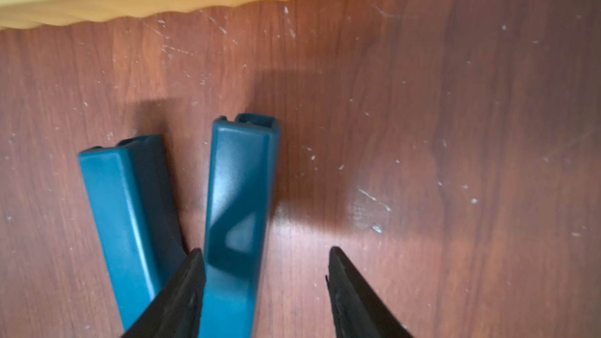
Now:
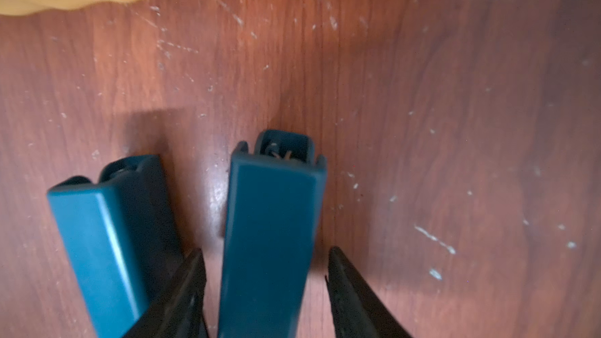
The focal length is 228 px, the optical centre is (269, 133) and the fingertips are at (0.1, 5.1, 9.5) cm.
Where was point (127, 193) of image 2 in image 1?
[138, 157]
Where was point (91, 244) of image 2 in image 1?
[111, 200]
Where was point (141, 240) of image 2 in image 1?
[147, 196]
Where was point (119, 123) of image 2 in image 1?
[130, 110]
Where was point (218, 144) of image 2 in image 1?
[207, 126]
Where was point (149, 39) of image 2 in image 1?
[156, 44]
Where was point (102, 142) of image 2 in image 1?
[116, 125]
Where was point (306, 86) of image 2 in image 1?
[273, 80]
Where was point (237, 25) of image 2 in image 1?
[222, 34]
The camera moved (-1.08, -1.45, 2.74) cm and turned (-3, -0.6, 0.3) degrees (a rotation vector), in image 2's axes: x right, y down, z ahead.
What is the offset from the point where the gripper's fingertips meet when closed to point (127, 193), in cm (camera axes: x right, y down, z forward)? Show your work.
Match in image 1: (138, 157)
Lens distortion: small
With the camera's turn undone = (138, 157) rotated by (3, 0.6, -0.3) degrees = (142, 146)
Parallax in y = 146 - 193 = -47 px
Pixels from centre = 146 - 133 = 13 px
Depth = (focal length * move down - pixels from centre * move ahead) / parallax = (228 * (-1.45) - 13 * 2.74) / (-47) = (-330.6 - 35.62) / (-47) = -366.22 / (-47) = 7.8 cm
Right of the camera ≈ -4.9 cm
Down from the camera ≈ 1.9 cm
Offset = (right, down, depth) - fingertips = (-4.9, 1.9, 7.8) - (0.1, 5.1, 9.5) = (-5.0, -3.2, -1.7) cm
Between the fingers? no
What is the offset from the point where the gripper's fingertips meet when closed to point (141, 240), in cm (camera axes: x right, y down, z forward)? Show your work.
Match in image 1: (147, 196)
Lens distortion: small
With the camera's turn undone = (147, 196) rotated by (3, 0.6, -0.3) degrees = (152, 184)
Parallax in y = 184 - 240 = -56 px
Pixels from centre = 184 - 133 = 51 px
Depth = (focal length * move down - pixels from centre * move ahead) / parallax = (228 * (-1.45) - 51 * 2.74) / (-56) = (-330.6 - 139.74) / (-56) = -470.34 / (-56) = 8.4 cm
Right of the camera ≈ -4.7 cm
Down from the camera ≈ 3.7 cm
Offset = (right, down, depth) - fingertips = (-4.7, 3.7, 8.4) - (0.1, 5.1, 9.5) = (-4.8, -1.4, -1.1) cm
Between the fingers? maybe
